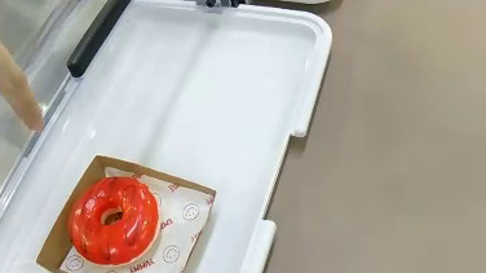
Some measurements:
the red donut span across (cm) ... 8
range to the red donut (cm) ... 42
